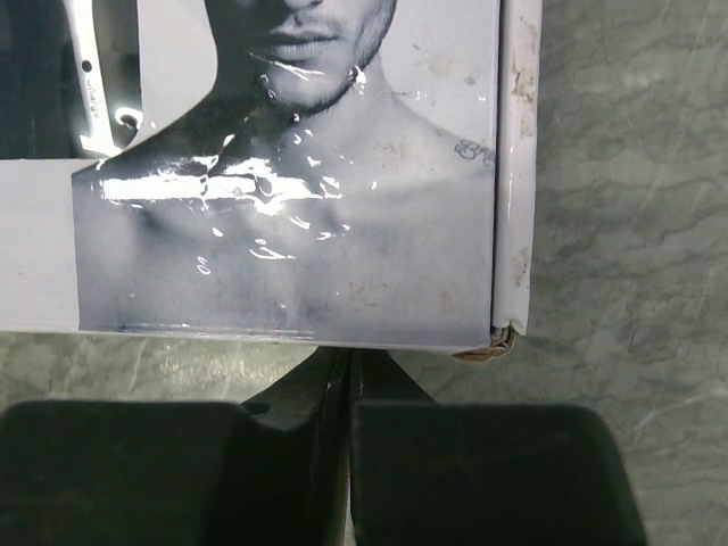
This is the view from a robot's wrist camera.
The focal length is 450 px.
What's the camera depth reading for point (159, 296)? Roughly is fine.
Estimated at 10 centimetres.
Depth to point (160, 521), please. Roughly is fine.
3 centimetres.
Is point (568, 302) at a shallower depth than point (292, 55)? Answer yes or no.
no
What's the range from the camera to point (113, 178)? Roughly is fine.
It's roughly 9 centimetres from the lens.
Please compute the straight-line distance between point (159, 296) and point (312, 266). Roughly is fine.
Approximately 3 centimetres.
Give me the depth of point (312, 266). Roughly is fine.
The camera is 9 centimetres from point (312, 266).
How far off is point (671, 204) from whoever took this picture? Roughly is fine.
It's 14 centimetres away.
